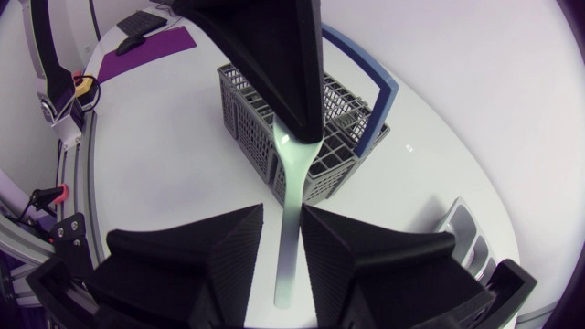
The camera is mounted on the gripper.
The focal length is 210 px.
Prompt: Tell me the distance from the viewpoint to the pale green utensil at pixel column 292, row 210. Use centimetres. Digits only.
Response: 10

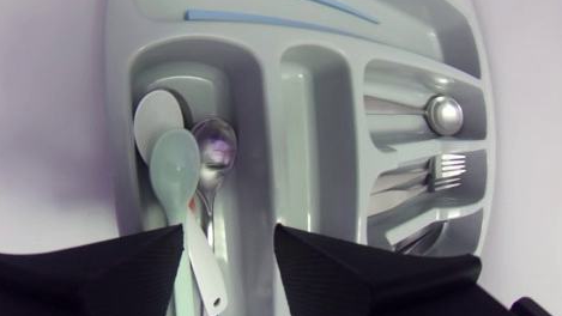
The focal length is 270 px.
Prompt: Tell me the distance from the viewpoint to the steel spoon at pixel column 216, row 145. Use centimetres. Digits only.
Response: 13

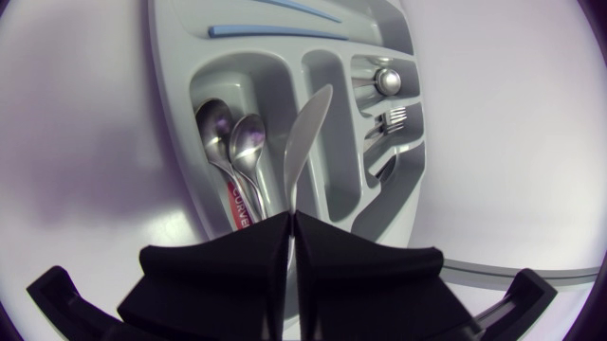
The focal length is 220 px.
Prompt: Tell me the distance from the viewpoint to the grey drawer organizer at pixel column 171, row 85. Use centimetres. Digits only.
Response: 8

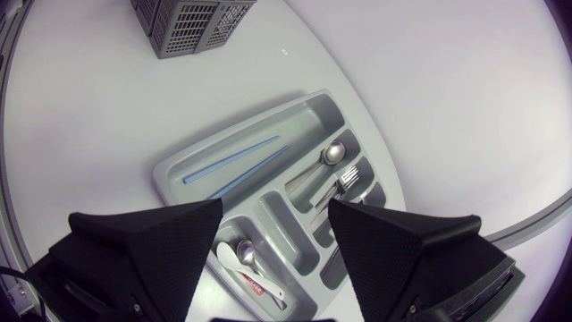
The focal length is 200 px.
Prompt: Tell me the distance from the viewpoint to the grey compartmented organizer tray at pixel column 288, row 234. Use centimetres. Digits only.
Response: 27

